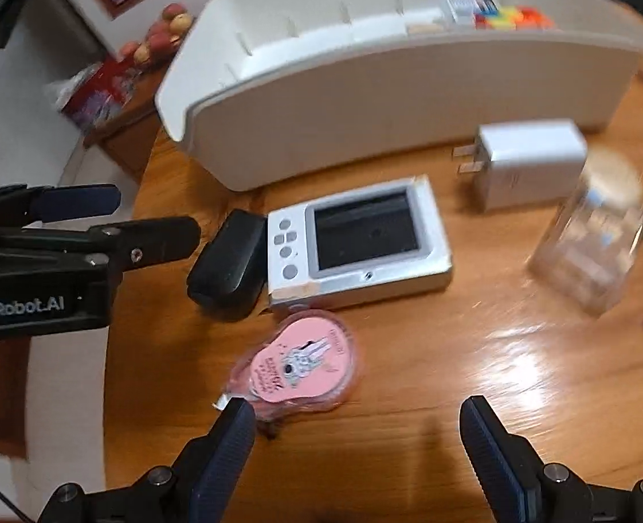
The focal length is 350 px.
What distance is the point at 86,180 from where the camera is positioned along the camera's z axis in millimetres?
1729

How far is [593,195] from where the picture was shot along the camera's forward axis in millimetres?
138

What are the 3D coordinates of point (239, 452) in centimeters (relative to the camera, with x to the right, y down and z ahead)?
(-2.5, 5.5, 9.1)

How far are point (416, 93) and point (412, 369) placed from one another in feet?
0.48

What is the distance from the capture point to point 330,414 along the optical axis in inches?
6.16

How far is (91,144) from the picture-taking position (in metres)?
0.88

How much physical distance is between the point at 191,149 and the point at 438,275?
0.15 metres

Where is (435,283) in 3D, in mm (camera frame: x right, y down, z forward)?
(54, 10, 161)

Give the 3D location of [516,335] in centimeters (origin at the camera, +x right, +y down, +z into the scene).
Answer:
(9.2, 3.3, 14.7)

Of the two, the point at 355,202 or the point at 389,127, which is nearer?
the point at 355,202

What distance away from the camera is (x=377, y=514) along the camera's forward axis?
0.13m

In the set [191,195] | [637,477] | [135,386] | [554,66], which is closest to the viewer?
[637,477]

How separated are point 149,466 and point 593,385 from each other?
250 mm

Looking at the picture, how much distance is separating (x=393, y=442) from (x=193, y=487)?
10.3cm

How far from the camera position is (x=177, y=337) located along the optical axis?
0.20 m

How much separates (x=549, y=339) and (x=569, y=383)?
0.078 feet

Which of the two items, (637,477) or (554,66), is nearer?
(637,477)

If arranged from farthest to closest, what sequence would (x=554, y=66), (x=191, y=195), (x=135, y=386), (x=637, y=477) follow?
(x=191, y=195), (x=135, y=386), (x=554, y=66), (x=637, y=477)

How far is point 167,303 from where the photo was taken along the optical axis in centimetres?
21.7

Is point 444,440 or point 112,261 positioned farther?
point 444,440

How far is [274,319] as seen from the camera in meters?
0.19

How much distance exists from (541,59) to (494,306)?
0.14 metres

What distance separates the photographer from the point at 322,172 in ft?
0.74
